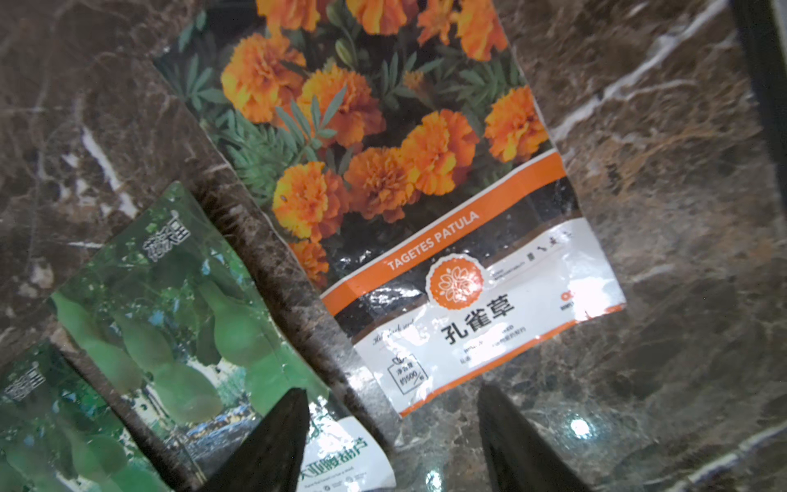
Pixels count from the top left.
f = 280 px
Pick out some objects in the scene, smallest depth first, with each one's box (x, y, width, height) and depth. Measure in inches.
1. orange flower seed packet: [156, 0, 470, 416], 4.4 in
2. green gourd seed packet: [51, 182, 344, 310], 5.3 in

